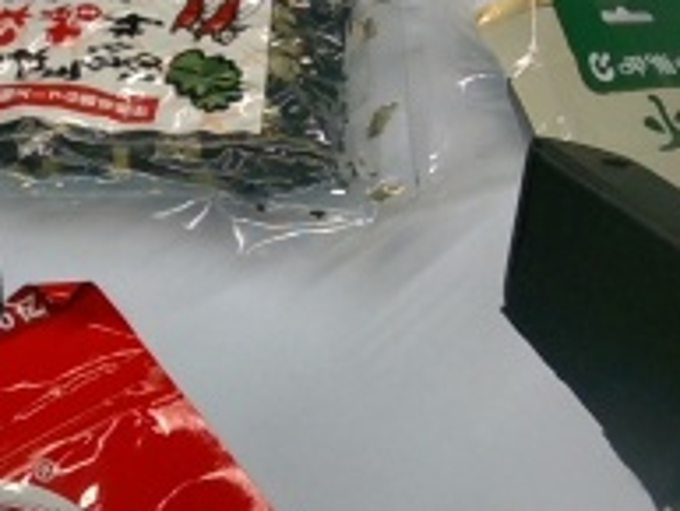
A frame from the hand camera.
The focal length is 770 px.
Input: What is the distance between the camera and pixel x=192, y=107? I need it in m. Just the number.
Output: 0.243
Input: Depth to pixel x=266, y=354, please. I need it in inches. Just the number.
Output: 8.3
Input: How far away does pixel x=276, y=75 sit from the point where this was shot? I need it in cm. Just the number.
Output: 26.3
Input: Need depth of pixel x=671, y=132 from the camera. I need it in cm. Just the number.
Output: 28.3
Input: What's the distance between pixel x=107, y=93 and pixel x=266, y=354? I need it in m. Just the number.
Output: 0.104
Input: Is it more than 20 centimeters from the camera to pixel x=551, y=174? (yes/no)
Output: No
